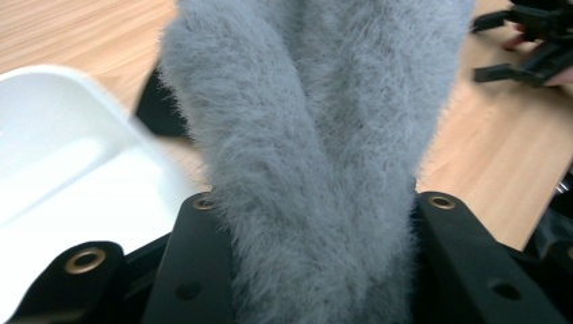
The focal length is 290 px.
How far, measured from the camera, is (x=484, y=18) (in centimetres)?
40.3

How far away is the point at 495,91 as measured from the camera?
1.310 feet

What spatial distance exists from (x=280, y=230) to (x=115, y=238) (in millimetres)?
224

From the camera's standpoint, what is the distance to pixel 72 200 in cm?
23.7

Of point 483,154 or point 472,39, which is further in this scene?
point 472,39

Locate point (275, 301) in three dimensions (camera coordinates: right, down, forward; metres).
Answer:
(-0.002, 0.030, 0.062)

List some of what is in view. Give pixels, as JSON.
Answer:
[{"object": "grey fur", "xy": [311, 155]}]

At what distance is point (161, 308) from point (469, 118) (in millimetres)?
420

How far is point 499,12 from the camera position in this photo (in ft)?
1.294

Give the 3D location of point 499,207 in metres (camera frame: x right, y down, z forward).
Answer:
(0.246, 0.052, 0.336)

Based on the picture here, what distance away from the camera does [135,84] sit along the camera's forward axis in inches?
11.36

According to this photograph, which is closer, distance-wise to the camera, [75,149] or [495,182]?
[75,149]

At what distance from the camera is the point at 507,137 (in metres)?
0.375

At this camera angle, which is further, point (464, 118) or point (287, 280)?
point (464, 118)

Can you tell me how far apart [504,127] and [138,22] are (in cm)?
46.1

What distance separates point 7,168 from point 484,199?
454 mm

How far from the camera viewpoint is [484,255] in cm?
5.8

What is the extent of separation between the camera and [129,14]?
312 millimetres
